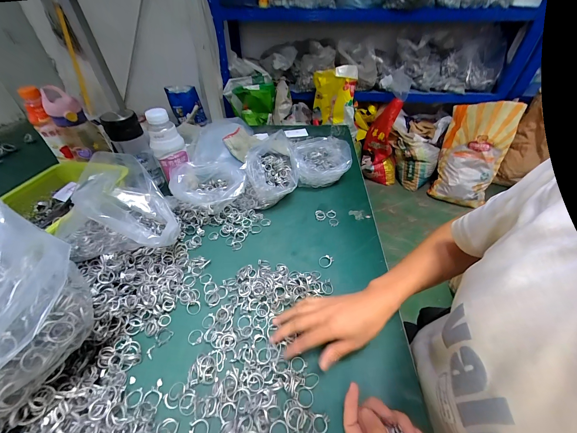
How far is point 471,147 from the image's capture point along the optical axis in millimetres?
1511

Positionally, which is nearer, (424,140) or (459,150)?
(459,150)

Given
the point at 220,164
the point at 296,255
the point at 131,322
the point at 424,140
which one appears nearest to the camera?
the point at 131,322

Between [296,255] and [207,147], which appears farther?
[207,147]

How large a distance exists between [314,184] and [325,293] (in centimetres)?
29.2

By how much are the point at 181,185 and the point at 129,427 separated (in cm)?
36.5

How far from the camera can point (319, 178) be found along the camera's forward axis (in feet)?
1.957

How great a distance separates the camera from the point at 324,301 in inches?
13.59

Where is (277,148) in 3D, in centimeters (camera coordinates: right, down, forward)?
(-3.2, -19.4, 69.5)

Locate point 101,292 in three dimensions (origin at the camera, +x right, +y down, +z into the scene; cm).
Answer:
(-26.9, 10.9, 35.0)

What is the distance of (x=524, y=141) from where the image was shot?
1.598 metres

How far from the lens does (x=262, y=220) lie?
1.732 ft

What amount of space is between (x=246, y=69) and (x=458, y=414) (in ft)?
6.493

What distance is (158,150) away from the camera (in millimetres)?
505

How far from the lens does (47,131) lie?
623 millimetres

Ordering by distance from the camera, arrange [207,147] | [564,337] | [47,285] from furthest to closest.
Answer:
1. [207,147]
2. [47,285]
3. [564,337]

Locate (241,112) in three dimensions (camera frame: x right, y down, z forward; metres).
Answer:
(-0.336, -0.748, 1.743)

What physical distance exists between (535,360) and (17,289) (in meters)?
0.411

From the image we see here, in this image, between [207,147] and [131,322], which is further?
[207,147]

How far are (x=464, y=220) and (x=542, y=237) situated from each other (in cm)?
12.3

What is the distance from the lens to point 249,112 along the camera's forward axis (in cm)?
174.8

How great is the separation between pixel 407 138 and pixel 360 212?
55.77 inches

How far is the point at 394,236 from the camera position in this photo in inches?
57.68
